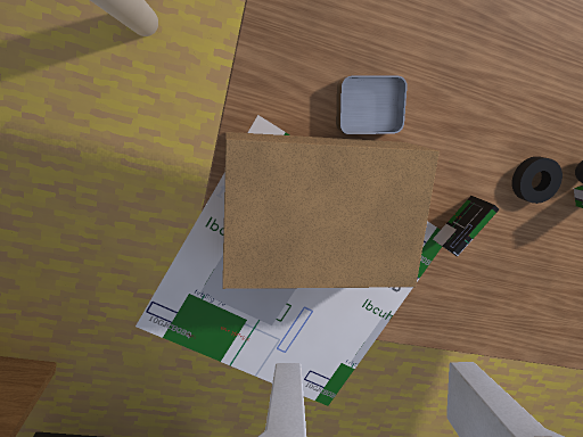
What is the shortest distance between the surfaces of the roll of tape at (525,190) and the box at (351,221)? 184 mm.
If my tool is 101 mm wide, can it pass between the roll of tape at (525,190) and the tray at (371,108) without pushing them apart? Yes.
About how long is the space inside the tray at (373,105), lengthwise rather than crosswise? 85 mm.
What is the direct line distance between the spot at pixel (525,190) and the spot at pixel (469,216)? 103 mm.
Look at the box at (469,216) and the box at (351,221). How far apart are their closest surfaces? 68 mm.
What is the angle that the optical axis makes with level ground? 71°.
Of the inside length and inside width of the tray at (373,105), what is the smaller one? 70 mm.
